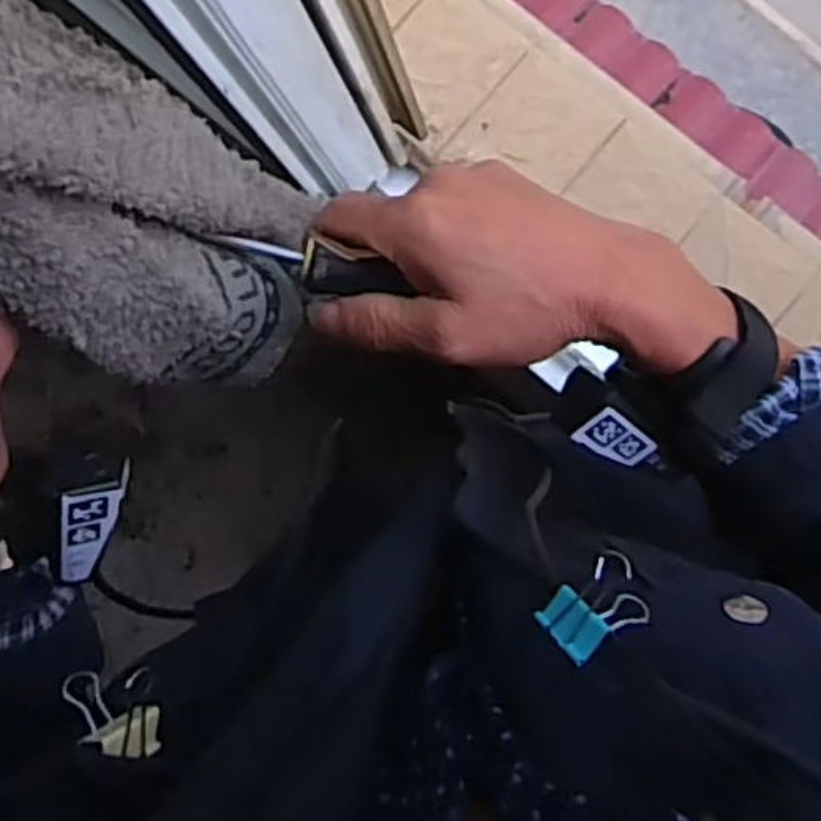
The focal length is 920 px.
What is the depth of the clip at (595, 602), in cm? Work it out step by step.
Edges: (548, 636), (633, 564)
Actual size: about 3.8 cm
Size in the image = sqrt((633 - 548)^2 + (636 - 564)^2) = 111 px
Depth = focal length * actual size / size in the image = 920 * 3.8 / 111 = 31.5 cm
